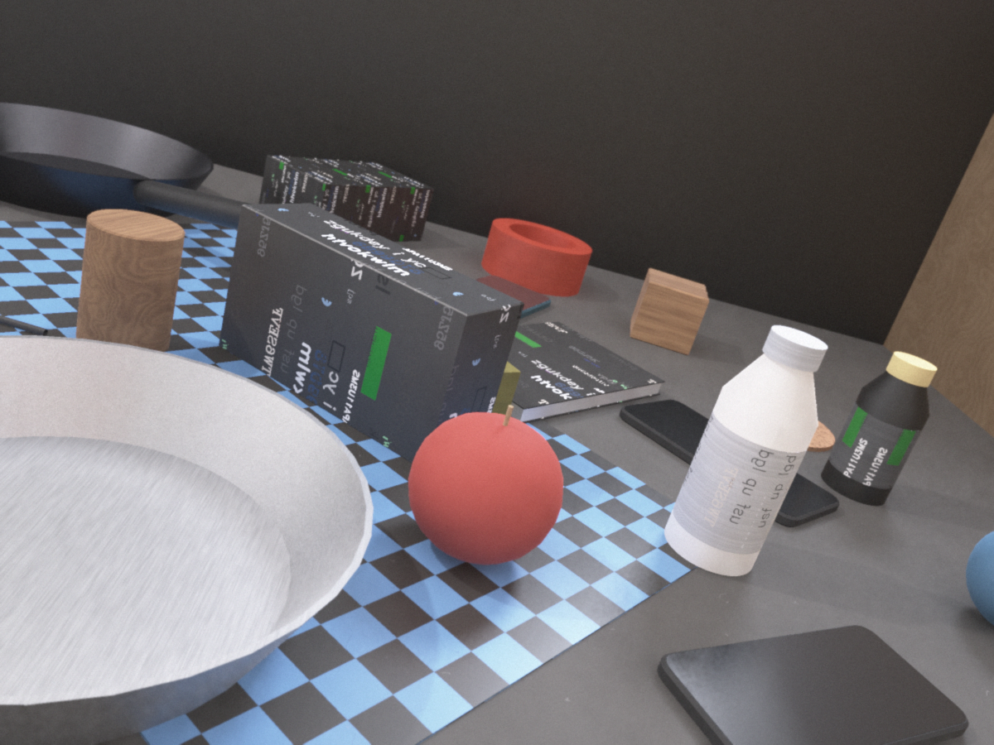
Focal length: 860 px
Measured from the camera, the closer of the phone at x=810, y=692 and the bottle at x=748, y=456 is the phone.
Straight-line distance, the phone at x=810, y=692 to pixel x=117, y=497: 0.326 m.
Of pixel x=275, y=416 and pixel x=904, y=336, the one with the larger depth is pixel x=904, y=336.
